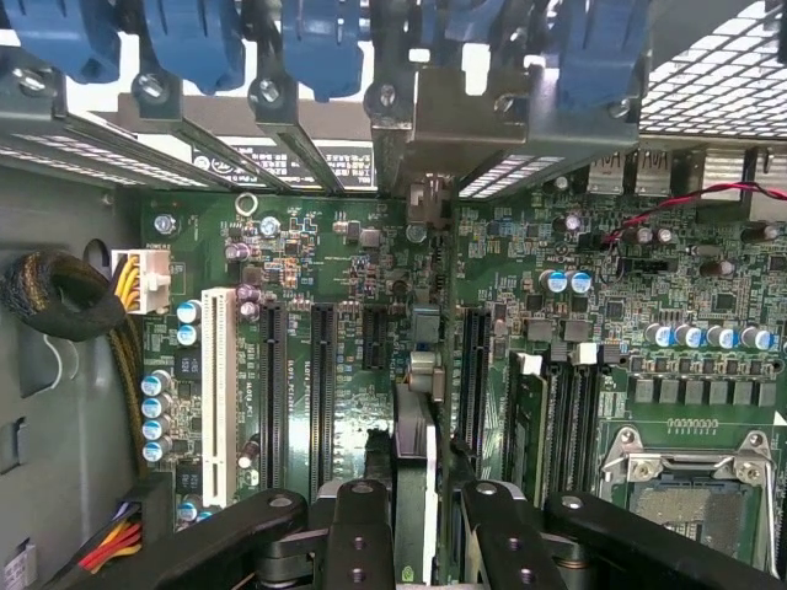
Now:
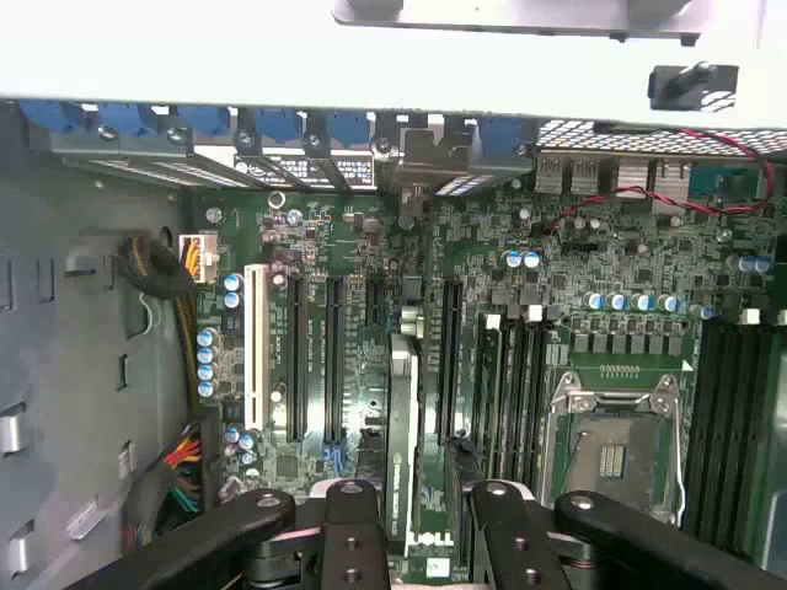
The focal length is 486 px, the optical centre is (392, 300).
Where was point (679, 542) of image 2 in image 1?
on the gripper
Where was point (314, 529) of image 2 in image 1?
on the gripper
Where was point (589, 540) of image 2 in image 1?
on the gripper
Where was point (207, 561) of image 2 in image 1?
on the gripper
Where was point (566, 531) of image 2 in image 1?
on the gripper
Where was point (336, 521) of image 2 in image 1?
on the gripper
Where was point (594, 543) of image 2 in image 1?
on the gripper
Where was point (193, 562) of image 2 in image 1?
on the gripper
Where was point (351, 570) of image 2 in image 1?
on the gripper
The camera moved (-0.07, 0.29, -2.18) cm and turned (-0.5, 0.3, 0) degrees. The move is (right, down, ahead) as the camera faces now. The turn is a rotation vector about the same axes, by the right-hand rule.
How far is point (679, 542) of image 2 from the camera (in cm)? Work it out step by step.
In image 1: it moves with the camera, so can't triangulate
Estimated depth: about 8.4 cm
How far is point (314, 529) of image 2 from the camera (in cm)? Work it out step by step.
In image 1: it moves with the camera, so can't triangulate
Estimated depth: about 9.5 cm
